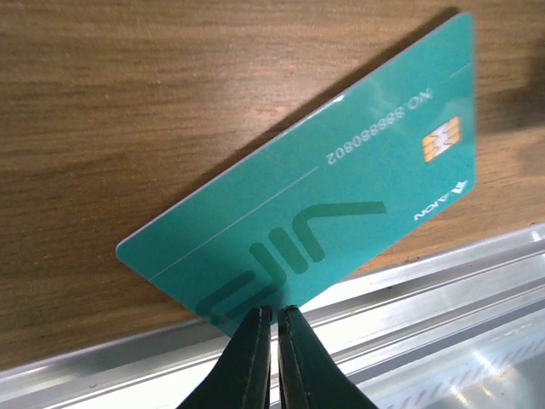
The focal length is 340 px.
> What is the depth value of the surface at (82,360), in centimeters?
approx. 8.1 centimeters
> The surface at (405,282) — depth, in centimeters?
approx. 11.8 centimeters
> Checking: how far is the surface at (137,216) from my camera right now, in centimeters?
approx. 6.6 centimeters
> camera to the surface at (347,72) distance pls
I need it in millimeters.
approx. 65 millimeters
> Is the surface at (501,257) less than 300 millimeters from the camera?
yes
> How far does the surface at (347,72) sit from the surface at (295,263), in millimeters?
approx. 48 millimeters
